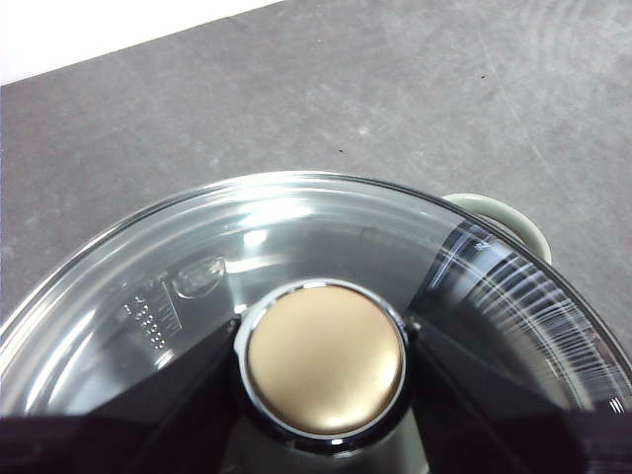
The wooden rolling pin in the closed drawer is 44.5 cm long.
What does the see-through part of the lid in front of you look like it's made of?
It looks like it's made of glass.

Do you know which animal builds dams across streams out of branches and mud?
Beavers build dams out of branches and mud.

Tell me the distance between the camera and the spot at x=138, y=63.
I'd say 52.2 cm.

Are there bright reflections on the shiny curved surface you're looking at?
Yes, there are several.

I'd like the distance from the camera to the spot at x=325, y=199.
The spot at x=325, y=199 sits about 20.9 cm away.

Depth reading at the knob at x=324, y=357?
Depth: 10.5 cm.

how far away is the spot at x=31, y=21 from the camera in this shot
Its depth is about 46.6 cm.

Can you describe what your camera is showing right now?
I see a close-up of a clear, round lid with a tan-topped knob, resting on a grey surface with a pale rounded object partly visible behind it.

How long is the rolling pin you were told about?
The rolling pin is 44.5 cm long.

